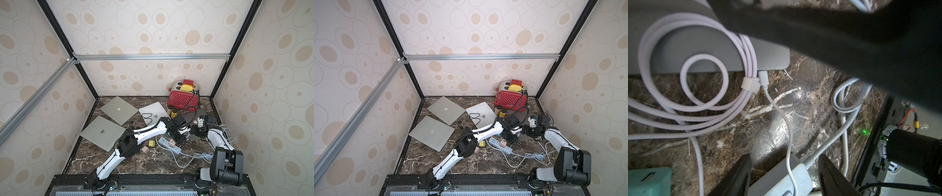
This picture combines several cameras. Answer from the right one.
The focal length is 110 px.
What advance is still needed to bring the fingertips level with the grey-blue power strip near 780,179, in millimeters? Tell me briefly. The approach-axis offset between the TCP and the grey-blue power strip near 780,179 is 9 millimeters.
